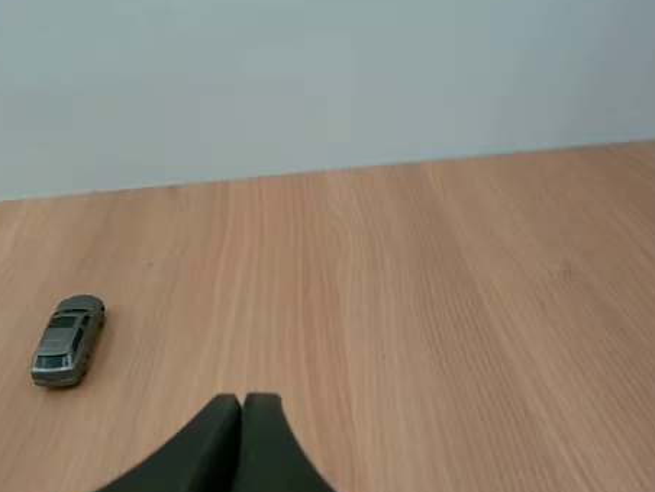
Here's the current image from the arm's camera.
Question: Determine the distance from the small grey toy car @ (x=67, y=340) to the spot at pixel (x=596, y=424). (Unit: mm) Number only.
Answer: 263

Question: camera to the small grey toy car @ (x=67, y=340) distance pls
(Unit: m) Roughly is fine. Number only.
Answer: 0.29

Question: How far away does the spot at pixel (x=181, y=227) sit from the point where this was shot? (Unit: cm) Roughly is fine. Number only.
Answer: 42

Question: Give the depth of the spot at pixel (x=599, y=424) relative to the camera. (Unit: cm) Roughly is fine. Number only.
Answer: 25

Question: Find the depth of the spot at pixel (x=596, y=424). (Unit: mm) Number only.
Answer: 251

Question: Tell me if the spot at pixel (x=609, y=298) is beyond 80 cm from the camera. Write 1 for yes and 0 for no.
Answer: 0

